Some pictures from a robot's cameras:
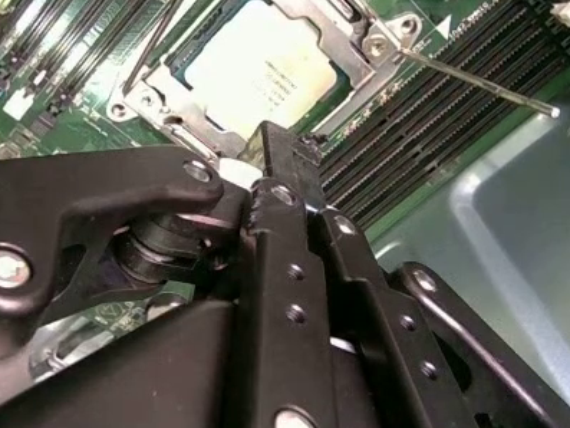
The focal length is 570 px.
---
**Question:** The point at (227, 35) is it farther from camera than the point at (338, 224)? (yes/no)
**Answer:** yes

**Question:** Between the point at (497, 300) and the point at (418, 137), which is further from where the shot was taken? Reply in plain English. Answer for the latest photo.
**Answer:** Seen from the camera, of the point at (418, 137) and the point at (497, 300) the further one is the point at (418, 137).

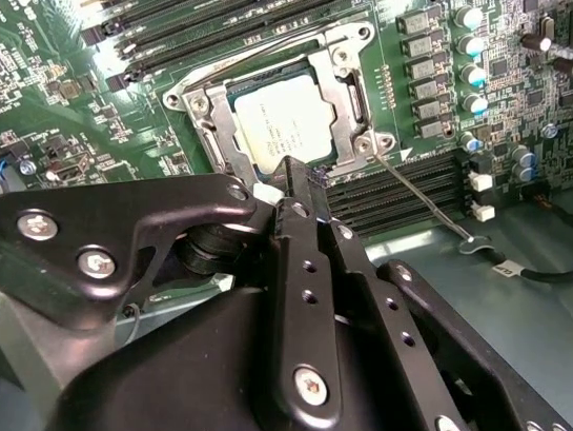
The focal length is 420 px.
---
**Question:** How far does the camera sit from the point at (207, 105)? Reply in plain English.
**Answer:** Along the camera's viewing axis, the point at (207, 105) is 19.4 cm out.

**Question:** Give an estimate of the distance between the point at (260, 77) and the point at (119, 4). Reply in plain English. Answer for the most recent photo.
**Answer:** The actual distance between the point at (260, 77) and the point at (119, 4) is close to 6.7 cm.

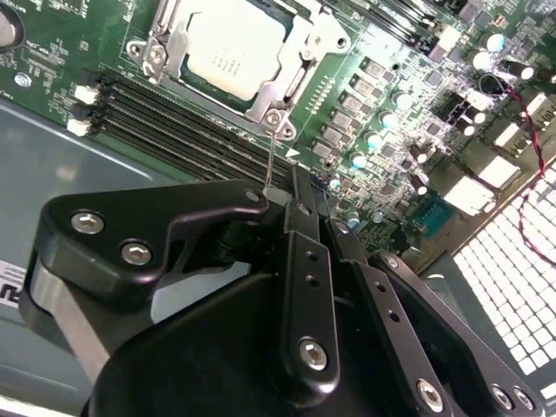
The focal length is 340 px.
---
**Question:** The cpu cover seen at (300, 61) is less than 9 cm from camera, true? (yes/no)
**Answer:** no

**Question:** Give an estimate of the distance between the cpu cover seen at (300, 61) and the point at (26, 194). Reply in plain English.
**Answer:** distance from the cpu cover seen at (300, 61) to the point at (26, 194) is roughly 17.1 cm

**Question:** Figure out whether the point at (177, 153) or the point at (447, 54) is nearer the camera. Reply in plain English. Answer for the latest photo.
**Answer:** When the point at (447, 54) and the point at (177, 153) are compared by distance to the camera, the closer is the point at (447, 54).

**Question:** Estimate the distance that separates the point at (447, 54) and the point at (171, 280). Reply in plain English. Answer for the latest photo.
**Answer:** As the crow flies, the point at (447, 54) to the point at (171, 280) is 17.7 cm.

